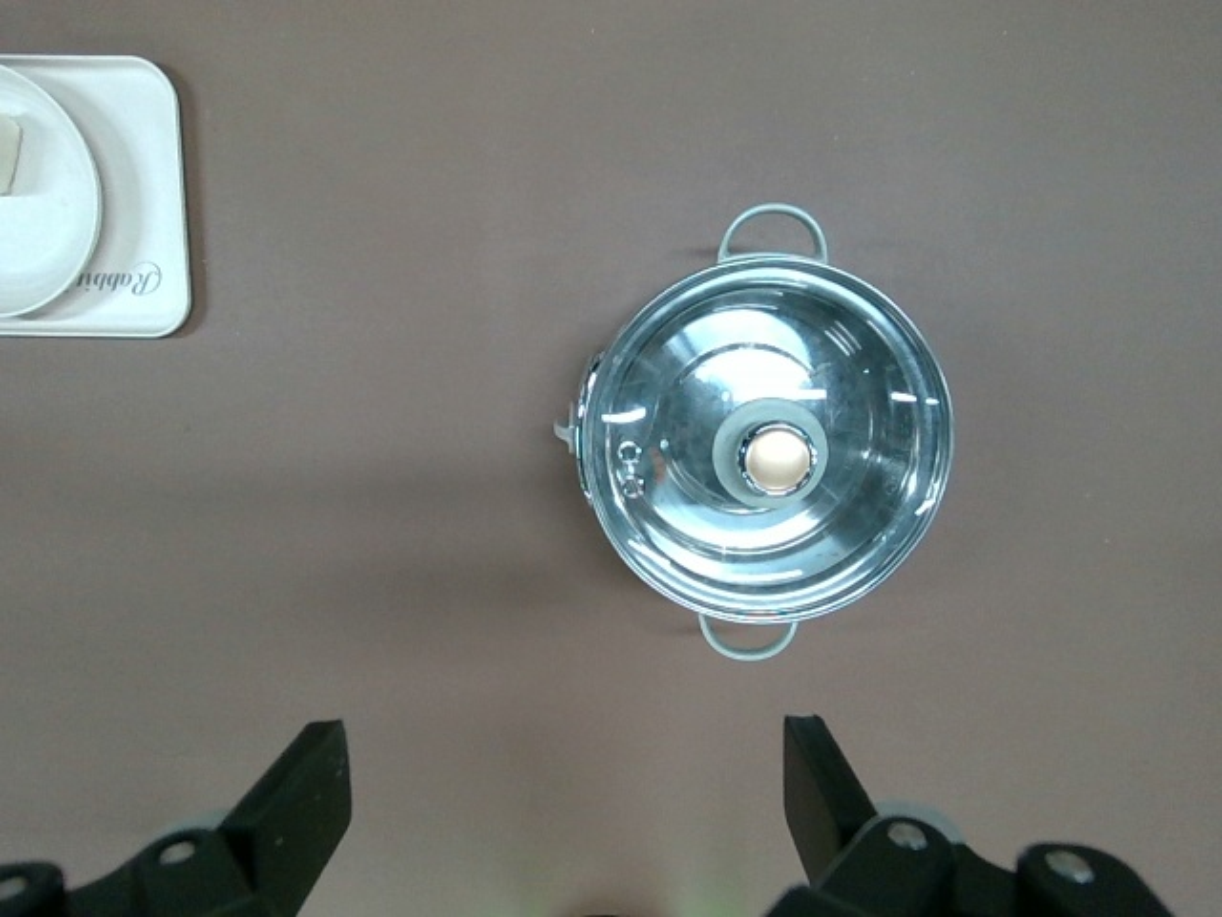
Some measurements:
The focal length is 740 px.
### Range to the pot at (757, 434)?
I'd say 43.8 cm.

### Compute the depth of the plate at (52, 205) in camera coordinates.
Around 60.8 cm.

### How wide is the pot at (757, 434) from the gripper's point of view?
Something like 24.1 cm.

